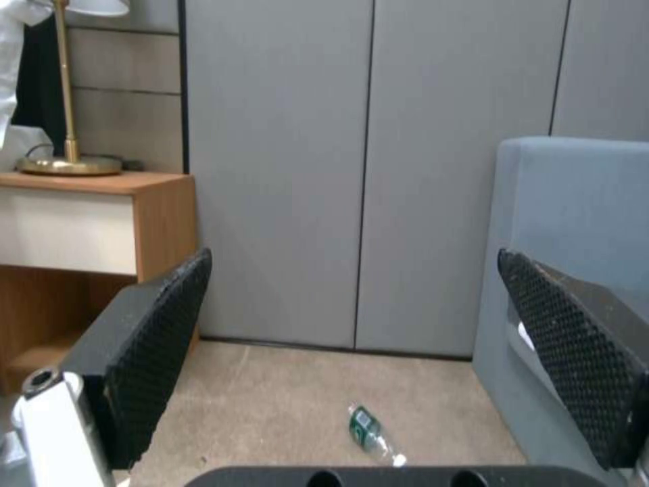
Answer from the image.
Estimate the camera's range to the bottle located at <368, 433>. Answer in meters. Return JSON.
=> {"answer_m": 0.732}
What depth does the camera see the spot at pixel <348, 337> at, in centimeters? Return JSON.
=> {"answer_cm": 109.2}
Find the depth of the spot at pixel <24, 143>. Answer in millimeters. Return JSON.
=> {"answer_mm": 818}
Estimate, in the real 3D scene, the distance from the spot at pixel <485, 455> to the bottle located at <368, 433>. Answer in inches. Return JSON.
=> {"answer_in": 10.7}
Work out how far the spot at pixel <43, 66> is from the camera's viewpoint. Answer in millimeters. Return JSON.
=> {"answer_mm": 887}
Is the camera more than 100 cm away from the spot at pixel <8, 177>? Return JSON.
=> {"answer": false}
